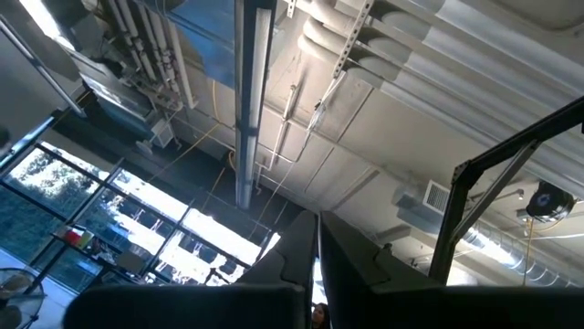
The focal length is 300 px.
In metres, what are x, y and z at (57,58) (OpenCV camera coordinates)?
(-3.258, -1.496, 4.036)

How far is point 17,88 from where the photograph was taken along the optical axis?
3.831m

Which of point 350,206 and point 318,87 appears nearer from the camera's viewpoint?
point 318,87

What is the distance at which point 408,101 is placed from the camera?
1.746m

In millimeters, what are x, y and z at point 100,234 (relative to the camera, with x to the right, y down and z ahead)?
(-2743, 951, 4161)

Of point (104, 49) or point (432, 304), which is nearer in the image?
point (432, 304)

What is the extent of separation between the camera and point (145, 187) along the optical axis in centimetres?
456.2

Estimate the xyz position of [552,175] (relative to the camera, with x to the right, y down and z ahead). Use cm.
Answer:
(147.2, 4.8, 166.3)

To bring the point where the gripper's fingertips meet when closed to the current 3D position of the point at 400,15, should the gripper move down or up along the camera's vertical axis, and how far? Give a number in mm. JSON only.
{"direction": "up", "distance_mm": 774}

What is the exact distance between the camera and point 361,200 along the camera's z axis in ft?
13.136

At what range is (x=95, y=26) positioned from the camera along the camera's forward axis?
3.312m

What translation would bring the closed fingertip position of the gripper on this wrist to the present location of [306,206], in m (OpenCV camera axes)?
(0.194, 0.626, 4.846)

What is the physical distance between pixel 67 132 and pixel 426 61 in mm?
5251

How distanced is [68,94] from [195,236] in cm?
293.7

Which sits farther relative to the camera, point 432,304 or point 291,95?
point 291,95

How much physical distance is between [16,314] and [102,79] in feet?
10.096

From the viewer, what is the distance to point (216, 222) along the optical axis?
4604mm

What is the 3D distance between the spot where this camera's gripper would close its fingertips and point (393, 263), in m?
0.045

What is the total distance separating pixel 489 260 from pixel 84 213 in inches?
212.48

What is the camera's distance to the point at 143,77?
3.876 m

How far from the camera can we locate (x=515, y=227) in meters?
2.954

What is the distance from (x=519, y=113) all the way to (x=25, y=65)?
5.266m

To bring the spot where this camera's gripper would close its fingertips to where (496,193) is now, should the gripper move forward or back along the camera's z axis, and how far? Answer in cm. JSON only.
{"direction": "forward", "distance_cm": 57.4}

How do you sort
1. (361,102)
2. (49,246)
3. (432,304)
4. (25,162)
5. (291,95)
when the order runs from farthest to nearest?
(25,162) > (49,246) > (291,95) > (361,102) > (432,304)

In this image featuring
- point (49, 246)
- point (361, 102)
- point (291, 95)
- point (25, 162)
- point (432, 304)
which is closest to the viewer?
point (432, 304)

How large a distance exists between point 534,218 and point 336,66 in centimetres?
200.1

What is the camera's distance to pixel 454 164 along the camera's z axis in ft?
8.804
